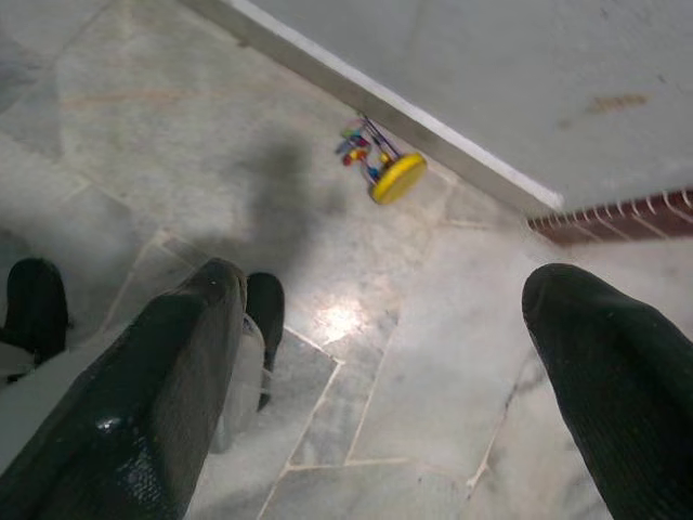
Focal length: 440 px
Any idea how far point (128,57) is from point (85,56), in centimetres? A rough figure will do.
6 centimetres
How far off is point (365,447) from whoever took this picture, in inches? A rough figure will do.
25 inches
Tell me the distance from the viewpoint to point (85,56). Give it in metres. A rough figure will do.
0.63 metres
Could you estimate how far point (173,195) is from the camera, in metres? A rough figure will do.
0.63 metres
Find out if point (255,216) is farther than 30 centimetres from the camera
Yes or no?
yes
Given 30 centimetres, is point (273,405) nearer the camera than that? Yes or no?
no
